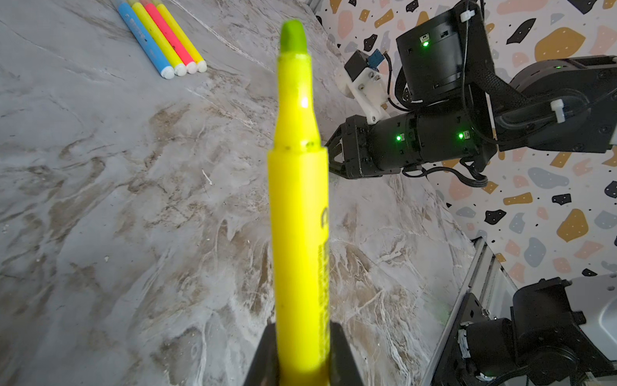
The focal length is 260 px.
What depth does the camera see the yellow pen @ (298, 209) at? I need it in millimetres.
61 mm

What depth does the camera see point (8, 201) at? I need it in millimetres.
180 mm

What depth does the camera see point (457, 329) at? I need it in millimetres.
390 mm

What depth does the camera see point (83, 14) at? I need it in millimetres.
284 mm

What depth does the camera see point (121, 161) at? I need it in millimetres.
235 mm

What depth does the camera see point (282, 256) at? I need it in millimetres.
63 mm

